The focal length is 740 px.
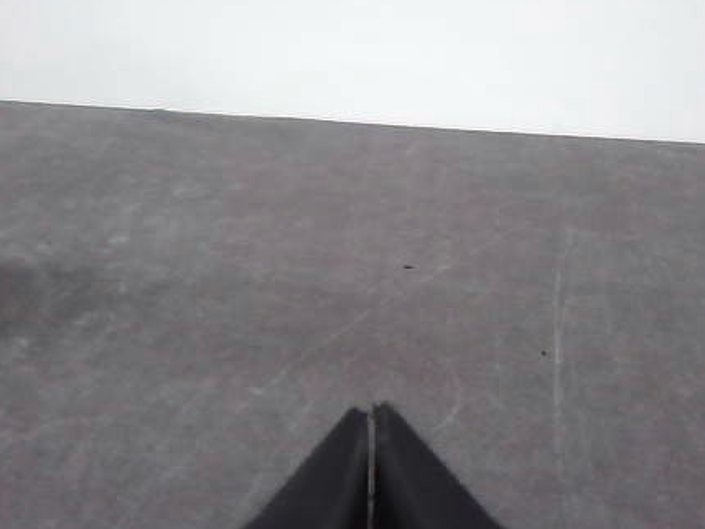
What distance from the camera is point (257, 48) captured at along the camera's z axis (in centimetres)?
69.3

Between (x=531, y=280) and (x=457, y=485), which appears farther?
(x=531, y=280)

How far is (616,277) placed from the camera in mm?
465

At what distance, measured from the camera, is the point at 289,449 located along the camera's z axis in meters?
0.32

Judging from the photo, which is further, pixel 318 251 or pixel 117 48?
pixel 117 48

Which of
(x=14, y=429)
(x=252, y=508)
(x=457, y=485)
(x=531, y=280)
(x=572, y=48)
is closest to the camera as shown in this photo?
(x=457, y=485)

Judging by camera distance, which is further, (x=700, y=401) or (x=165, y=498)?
(x=700, y=401)

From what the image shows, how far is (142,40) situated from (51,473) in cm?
49.7

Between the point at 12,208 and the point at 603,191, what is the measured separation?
440 mm

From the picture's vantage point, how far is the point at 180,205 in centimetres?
53.4

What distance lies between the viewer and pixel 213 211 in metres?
0.53

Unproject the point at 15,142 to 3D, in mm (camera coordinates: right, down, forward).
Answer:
(-282, -102, 633)

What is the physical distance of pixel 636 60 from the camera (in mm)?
669

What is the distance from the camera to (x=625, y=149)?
0.69m

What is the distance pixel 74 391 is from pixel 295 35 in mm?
438

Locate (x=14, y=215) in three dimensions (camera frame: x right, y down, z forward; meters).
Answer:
(-0.228, -0.033, 0.508)

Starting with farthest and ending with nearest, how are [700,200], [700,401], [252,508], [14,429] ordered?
[700,200] > [700,401] > [14,429] > [252,508]

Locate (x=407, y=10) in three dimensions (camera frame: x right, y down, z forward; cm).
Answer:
(5.0, -22.8, 66.5)

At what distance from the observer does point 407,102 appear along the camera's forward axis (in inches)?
27.78

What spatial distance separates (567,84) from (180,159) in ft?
1.17

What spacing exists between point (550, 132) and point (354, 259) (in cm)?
32.6

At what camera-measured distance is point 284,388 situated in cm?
35.5

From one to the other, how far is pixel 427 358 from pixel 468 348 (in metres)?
0.03
